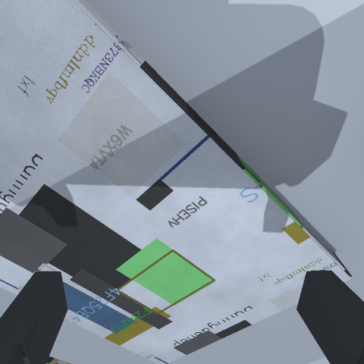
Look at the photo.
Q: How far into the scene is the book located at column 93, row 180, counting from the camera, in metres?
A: 0.117 metres from the camera.
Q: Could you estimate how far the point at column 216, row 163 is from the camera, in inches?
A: Close to 4.6 inches.
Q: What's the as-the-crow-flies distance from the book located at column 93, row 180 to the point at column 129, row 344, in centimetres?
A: Close to 15.5 centimetres.
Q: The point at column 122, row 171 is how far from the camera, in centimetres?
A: 11.6 centimetres from the camera.
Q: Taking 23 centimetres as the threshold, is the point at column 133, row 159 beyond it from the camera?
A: no
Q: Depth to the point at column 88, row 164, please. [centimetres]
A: Around 11.3 centimetres.
